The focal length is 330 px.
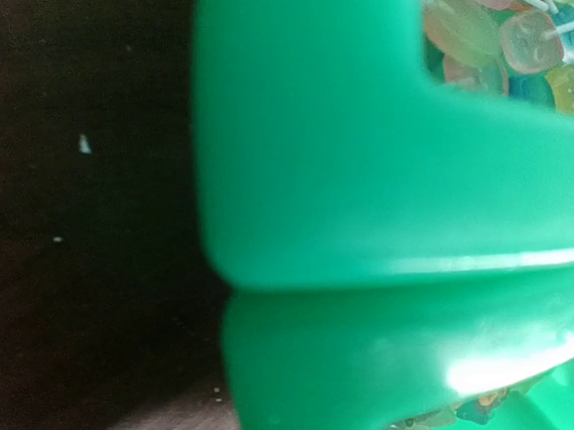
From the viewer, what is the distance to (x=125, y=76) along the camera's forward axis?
67mm

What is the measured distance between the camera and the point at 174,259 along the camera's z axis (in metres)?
0.088

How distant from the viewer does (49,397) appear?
0.063 metres

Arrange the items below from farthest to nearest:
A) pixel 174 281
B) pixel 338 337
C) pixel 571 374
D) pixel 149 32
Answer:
pixel 571 374 → pixel 174 281 → pixel 149 32 → pixel 338 337

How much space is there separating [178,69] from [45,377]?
0.085m

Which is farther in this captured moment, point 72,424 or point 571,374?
point 571,374

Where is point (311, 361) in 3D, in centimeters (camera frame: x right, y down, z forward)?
(0.4, 2.3, 4.8)

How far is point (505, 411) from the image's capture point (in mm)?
114

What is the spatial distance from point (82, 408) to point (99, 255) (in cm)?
4.5

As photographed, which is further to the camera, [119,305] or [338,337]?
[119,305]

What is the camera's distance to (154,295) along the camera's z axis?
8.5 centimetres

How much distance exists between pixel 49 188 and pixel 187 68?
0.044 meters

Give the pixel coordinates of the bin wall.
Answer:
(398, 183)

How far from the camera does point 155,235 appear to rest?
82 mm

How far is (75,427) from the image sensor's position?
0.069 metres

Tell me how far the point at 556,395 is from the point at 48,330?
0.682 feet

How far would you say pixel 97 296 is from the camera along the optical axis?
72mm

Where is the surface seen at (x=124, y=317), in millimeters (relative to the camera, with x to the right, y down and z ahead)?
(-43, 26, 79)
